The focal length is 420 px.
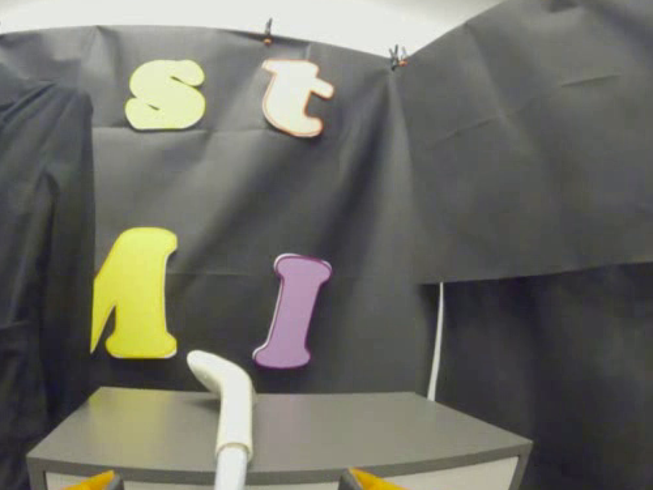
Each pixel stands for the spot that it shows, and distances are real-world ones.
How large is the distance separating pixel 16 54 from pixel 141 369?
1.069 meters

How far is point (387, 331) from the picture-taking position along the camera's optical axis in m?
0.971

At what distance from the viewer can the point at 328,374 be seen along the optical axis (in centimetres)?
95.7

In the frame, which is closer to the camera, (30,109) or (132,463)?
(132,463)

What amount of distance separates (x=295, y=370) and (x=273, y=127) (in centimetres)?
66.7

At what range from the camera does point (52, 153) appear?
0.416m

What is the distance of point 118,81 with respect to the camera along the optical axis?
904mm

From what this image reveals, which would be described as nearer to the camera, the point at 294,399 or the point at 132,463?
the point at 132,463

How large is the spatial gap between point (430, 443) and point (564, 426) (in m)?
0.393

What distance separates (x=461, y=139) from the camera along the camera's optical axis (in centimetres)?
85.4

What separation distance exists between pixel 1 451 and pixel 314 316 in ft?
2.508

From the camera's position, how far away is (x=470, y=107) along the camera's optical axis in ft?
2.684

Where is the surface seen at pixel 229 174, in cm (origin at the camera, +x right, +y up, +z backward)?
(-21.2, 18.8, -92.7)

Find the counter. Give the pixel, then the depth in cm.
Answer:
(306, 430), 42.9 cm

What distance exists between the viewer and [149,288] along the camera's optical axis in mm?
831

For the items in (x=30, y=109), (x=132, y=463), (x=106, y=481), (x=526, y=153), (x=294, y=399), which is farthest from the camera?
(x=526, y=153)

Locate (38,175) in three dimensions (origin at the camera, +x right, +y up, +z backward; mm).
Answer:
(-318, 107, -395)

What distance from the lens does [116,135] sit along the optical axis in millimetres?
873
